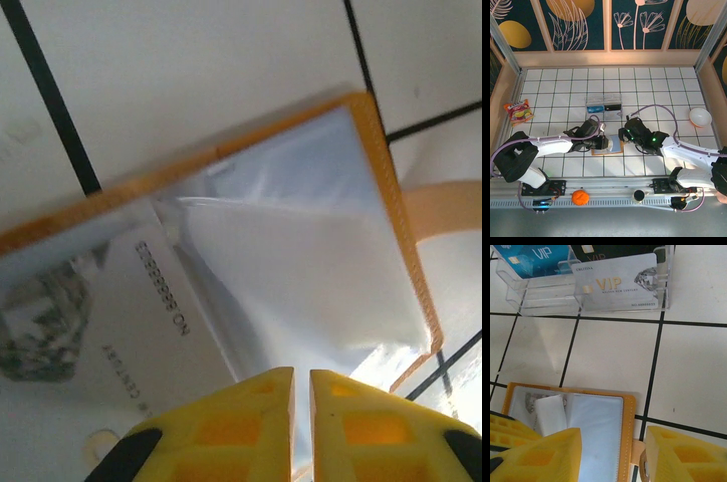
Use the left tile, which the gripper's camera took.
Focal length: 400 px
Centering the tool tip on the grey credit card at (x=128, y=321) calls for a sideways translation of 40 millimetres to the left.
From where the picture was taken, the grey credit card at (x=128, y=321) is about 90 millimetres away.
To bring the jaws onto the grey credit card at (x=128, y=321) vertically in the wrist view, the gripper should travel 16 millimetres up.
